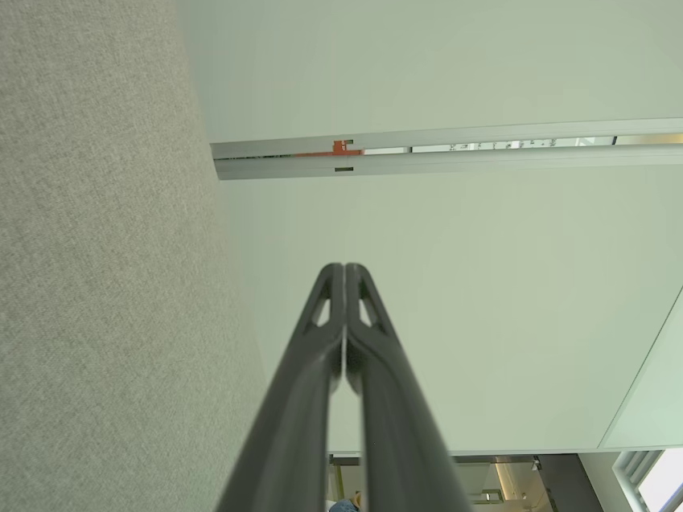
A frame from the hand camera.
Along the viewing axis, the point at column 389, row 19 lies beyond the point at column 16, row 135 by 44 cm.
Along the viewing axis, the point at column 184, row 463 lies beyond the point at column 84, row 140 by 10 cm.
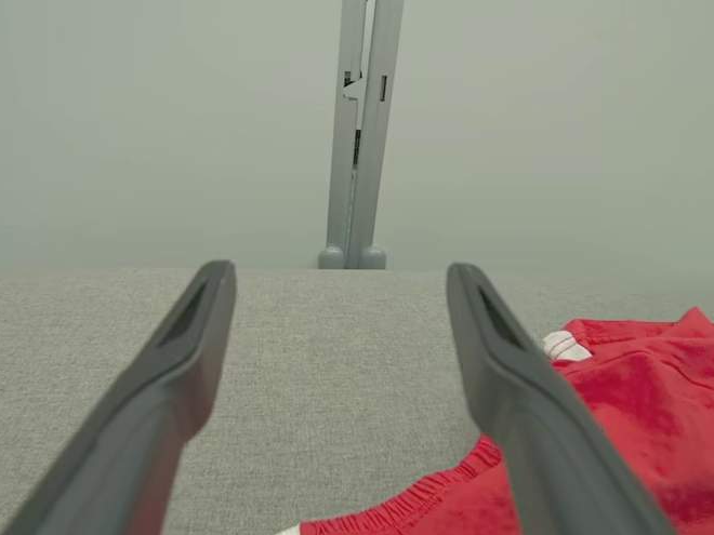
Along the viewing axis, the point at column 255, row 32 lies beyond the point at column 343, row 311 by 25 cm.
Along the viewing axis, the point at column 486, row 134 lies beyond the point at column 353, row 493 by 52 cm.
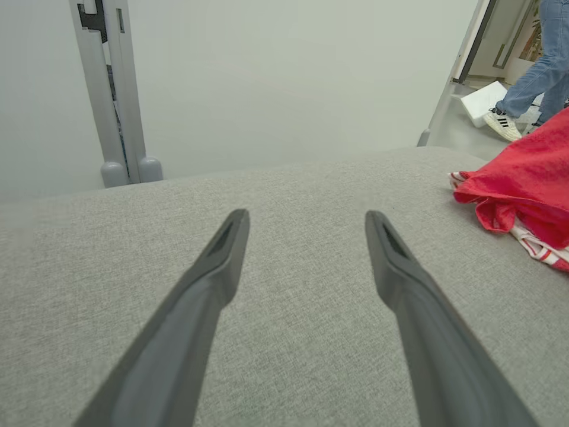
Along the viewing axis, the point at column 387, row 31 lies beyond the point at column 36, row 139 by 22 cm.
Along the viewing axis, the point at column 338, row 92 lies beyond the point at column 108, row 40 by 28 cm.
